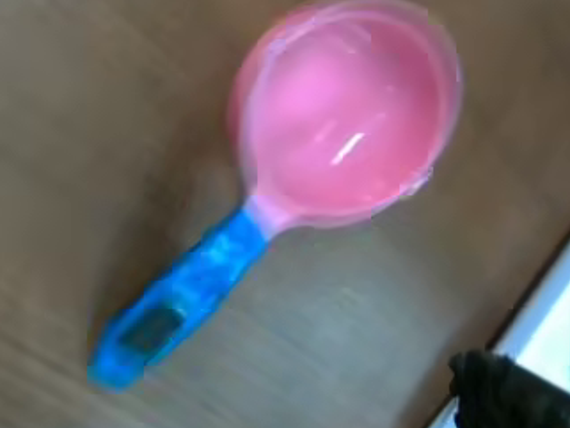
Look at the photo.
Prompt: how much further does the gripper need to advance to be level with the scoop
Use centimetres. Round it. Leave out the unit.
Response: 14

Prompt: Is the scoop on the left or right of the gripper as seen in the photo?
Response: right

